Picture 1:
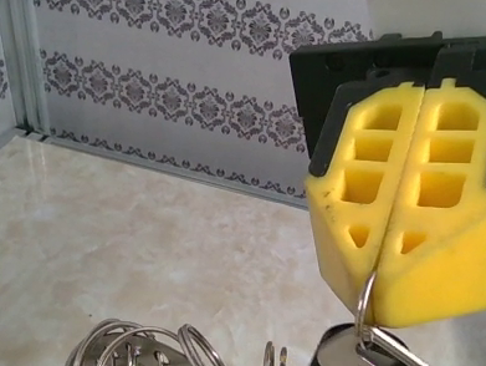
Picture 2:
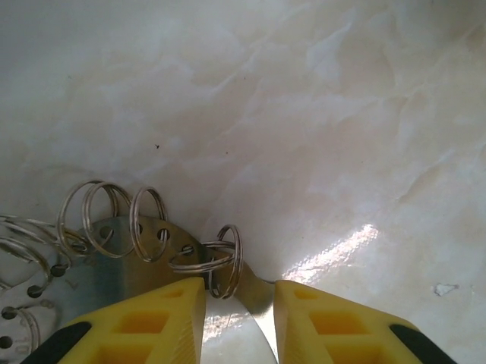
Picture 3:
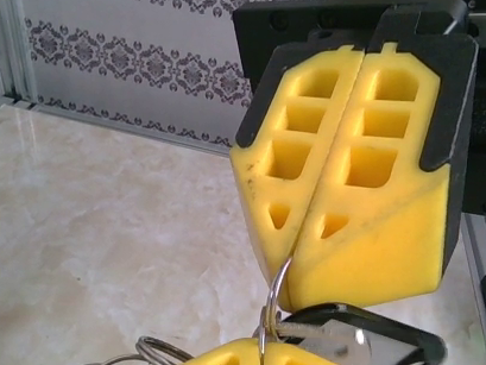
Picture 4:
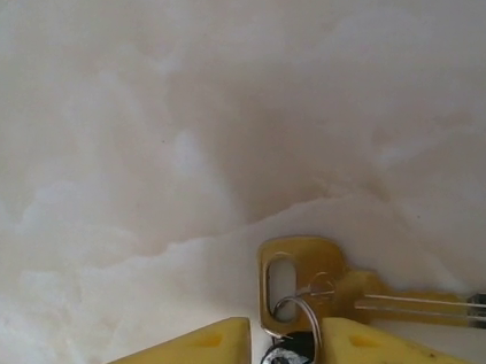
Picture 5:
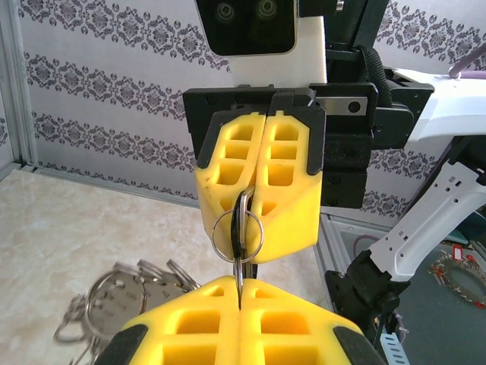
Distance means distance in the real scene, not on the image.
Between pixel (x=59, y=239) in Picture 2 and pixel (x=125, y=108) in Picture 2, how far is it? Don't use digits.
Five centimetres

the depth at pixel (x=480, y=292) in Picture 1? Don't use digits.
Eleven centimetres

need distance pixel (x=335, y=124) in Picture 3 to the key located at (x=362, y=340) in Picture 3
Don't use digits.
Five centimetres

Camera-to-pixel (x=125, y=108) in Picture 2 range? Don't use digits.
Ten centimetres

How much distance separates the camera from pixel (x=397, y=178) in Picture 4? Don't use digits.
Nine centimetres

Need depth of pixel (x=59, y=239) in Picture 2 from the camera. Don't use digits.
Ten centimetres

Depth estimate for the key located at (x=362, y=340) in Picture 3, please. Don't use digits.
Ten centimetres

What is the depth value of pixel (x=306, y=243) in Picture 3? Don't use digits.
Nine centimetres

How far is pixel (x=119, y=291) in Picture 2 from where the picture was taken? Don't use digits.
Ten centimetres

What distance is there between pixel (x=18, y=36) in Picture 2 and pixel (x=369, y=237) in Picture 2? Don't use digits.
Fourteen centimetres

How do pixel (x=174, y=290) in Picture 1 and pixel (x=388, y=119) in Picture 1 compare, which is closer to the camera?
Pixel (x=388, y=119) in Picture 1

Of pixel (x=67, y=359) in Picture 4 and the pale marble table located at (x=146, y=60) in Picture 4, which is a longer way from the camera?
Pixel (x=67, y=359) in Picture 4

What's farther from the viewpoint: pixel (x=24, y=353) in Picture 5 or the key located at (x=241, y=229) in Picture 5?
Pixel (x=24, y=353) in Picture 5

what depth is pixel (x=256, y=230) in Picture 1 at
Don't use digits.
Sixty-five centimetres

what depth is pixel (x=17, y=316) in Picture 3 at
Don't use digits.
Forty-five centimetres

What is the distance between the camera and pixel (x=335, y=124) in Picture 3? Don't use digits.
Eleven centimetres

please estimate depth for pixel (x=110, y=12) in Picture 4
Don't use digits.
Eleven centimetres

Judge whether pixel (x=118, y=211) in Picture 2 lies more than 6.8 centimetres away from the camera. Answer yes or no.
Yes

